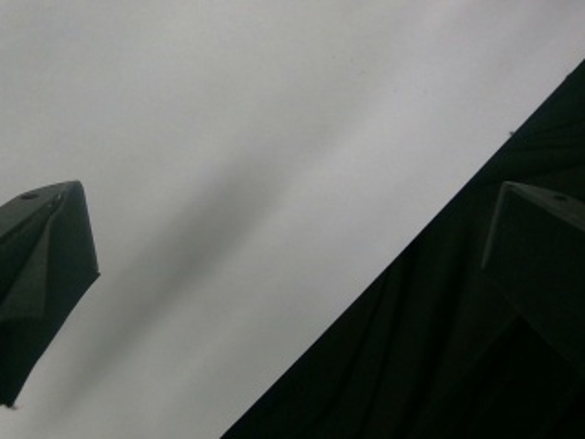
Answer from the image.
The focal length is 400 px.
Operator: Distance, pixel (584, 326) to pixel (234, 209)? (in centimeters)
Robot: 15.7 centimetres
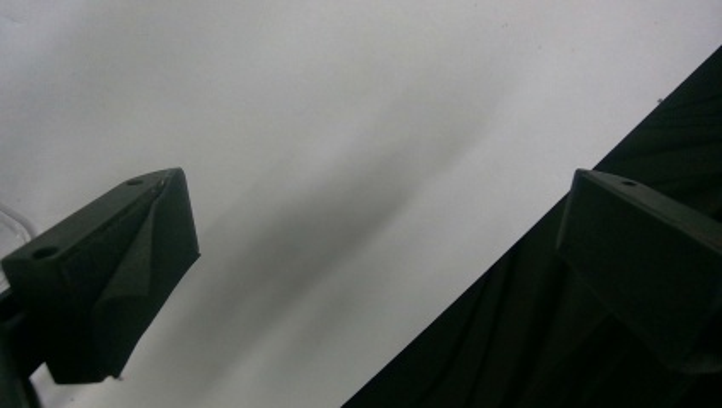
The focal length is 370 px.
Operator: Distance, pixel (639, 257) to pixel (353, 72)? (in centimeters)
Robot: 14.1 centimetres
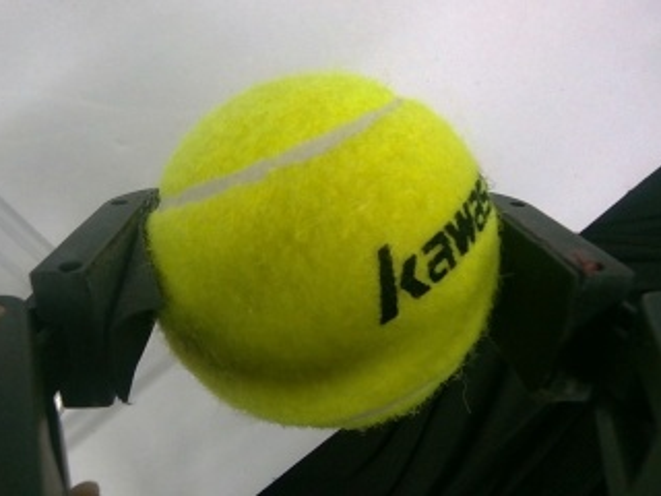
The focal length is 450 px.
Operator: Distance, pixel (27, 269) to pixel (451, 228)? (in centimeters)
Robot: 14.7 centimetres
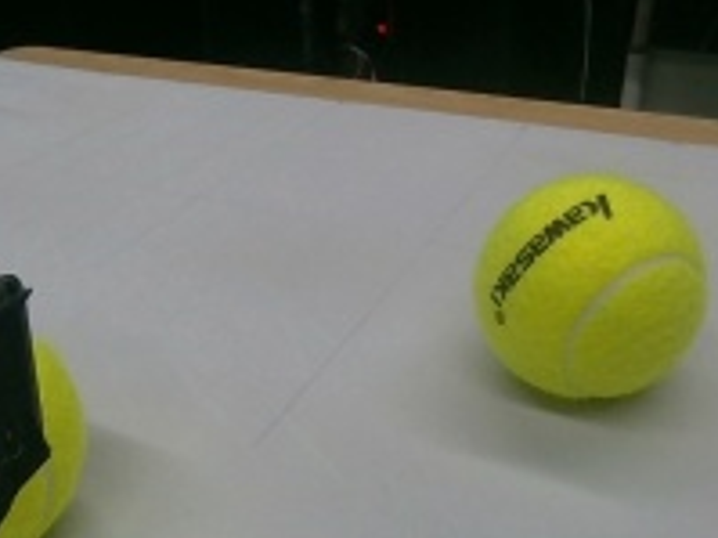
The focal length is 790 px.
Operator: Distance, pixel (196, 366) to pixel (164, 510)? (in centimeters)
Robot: 6.4 centimetres
